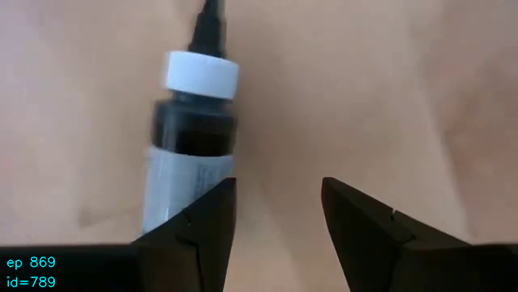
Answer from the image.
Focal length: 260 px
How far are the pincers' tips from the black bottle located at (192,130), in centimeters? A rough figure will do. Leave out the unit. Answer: 4
